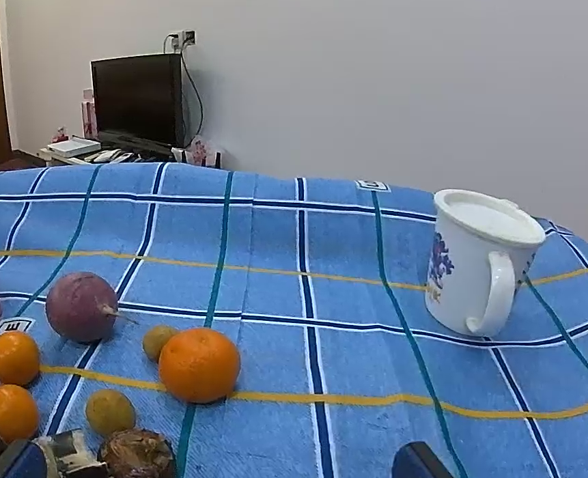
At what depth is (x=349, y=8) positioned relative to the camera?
4.199ft

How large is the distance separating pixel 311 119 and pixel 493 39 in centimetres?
73.1

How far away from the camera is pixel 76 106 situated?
102.94 inches

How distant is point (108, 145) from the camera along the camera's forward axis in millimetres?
2167

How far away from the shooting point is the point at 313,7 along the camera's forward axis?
1.36 metres

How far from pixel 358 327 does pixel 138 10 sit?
224.6cm

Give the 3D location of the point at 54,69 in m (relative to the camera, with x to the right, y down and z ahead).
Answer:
(-1.742, -1.424, 2.695)

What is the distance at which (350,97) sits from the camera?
4.571 ft

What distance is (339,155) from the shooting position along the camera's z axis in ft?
4.88

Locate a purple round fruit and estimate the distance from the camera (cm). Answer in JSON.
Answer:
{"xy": [80, 307], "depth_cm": 24.6}

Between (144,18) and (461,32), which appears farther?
(144,18)

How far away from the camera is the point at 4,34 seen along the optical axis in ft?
10.65

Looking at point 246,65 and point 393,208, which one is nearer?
point 393,208

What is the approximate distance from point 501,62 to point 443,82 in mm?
204

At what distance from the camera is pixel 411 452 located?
0.10 meters

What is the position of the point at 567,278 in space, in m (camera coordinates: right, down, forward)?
(0.281, 0.023, 0.362)

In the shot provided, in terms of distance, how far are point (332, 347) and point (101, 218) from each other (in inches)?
11.08

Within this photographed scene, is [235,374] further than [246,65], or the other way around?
[246,65]
